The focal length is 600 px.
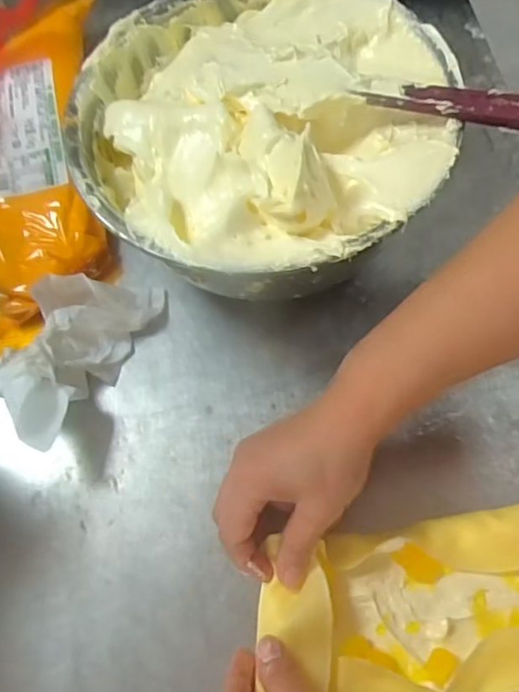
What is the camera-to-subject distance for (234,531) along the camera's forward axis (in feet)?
1.137

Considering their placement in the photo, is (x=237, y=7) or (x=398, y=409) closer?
(x=398, y=409)

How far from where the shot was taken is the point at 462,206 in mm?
492

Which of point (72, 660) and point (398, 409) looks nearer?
point (398, 409)

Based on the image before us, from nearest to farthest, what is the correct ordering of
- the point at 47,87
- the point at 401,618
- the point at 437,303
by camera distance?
the point at 437,303, the point at 401,618, the point at 47,87

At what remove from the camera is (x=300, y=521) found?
0.342 m

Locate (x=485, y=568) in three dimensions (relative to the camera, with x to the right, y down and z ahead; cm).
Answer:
(14.0, 13.7, 36.7)

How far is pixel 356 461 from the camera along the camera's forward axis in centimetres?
32.7

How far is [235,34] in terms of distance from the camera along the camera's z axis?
433 millimetres

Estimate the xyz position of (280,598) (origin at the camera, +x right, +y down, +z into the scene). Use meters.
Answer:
(0.012, 0.148, 0.352)

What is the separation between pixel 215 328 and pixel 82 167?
14.7 centimetres

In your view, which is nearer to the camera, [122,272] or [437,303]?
[437,303]

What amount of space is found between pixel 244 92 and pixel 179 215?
9.5 cm

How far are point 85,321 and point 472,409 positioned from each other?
285mm

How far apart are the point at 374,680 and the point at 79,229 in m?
0.373

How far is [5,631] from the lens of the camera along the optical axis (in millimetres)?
378

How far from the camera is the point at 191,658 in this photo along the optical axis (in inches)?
14.37

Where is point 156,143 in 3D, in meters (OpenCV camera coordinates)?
(-0.070, -0.137, 0.412)

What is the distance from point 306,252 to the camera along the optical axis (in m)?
0.356

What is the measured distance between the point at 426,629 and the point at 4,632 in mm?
259

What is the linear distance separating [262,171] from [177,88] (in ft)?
0.375

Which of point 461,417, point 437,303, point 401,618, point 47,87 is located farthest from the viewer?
point 47,87

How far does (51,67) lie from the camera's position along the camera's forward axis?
53.5 centimetres
